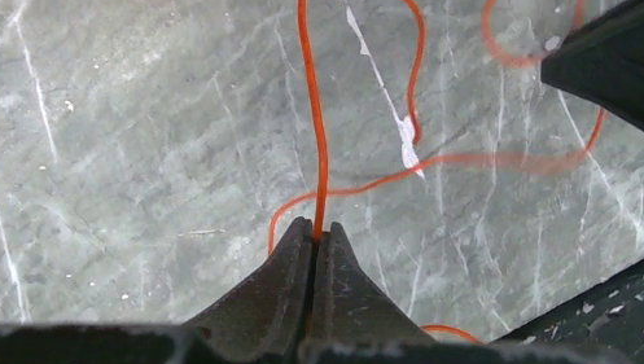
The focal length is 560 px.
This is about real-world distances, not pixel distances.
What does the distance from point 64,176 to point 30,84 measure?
1.60 inches

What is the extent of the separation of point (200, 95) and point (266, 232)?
2.76 inches

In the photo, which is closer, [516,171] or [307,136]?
[307,136]

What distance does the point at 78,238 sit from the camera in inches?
9.96

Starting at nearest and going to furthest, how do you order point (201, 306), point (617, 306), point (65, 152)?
point (65, 152), point (201, 306), point (617, 306)

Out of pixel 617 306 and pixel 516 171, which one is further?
pixel 617 306

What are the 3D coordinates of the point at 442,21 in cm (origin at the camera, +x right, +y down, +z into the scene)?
(5.5, -7.4, 25.2)

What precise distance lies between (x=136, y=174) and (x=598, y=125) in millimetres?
225

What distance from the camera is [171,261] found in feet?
0.86

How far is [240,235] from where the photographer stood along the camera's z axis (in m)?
0.26

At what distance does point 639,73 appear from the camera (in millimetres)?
200

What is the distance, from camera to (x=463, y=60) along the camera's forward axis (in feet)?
0.85

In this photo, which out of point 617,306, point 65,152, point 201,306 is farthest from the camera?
point 617,306

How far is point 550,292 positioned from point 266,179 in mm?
165

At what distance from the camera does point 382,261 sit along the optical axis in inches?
10.95

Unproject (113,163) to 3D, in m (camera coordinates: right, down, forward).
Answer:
(-0.091, -0.008, 0.247)

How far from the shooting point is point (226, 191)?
25.7 centimetres

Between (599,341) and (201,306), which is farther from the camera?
(599,341)

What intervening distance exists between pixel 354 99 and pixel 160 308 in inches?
5.26

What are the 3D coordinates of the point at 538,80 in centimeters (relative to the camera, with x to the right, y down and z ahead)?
(10.5, -4.9, 26.6)

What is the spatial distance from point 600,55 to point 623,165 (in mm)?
100

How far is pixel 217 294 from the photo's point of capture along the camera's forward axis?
0.885 feet

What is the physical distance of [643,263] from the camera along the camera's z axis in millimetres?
309
